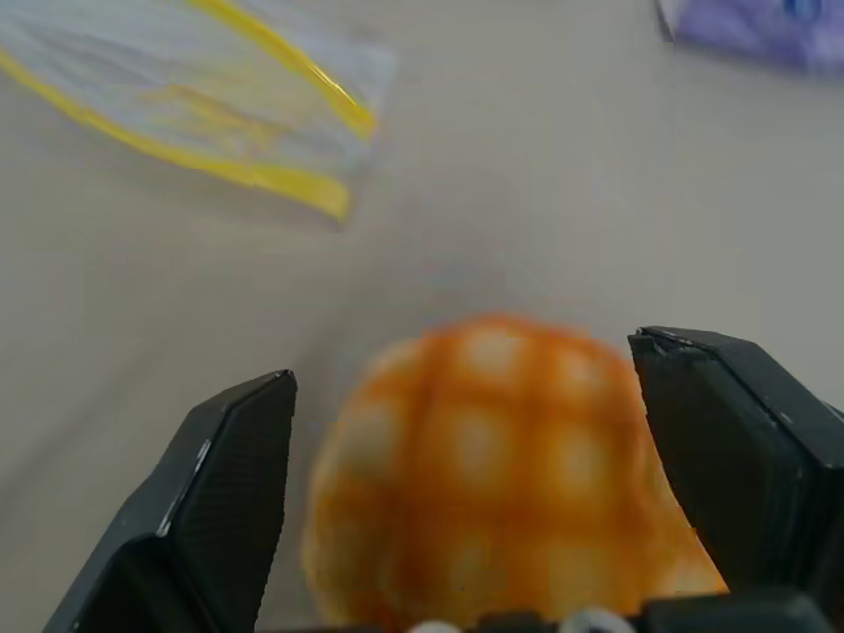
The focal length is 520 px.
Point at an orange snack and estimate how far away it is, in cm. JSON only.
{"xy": [495, 482], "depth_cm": 8.7}
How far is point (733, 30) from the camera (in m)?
0.28
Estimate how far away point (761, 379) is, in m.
0.07
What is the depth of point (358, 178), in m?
0.18
